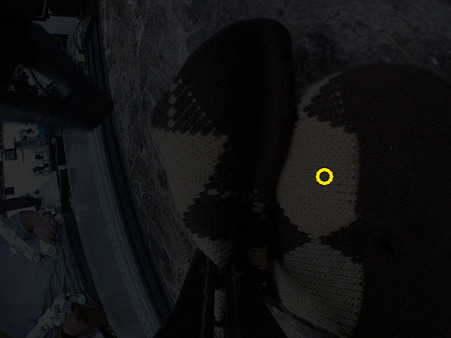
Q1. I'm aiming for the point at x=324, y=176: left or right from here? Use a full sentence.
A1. In this image, the point at x=324, y=176 sits on the gripper's right.

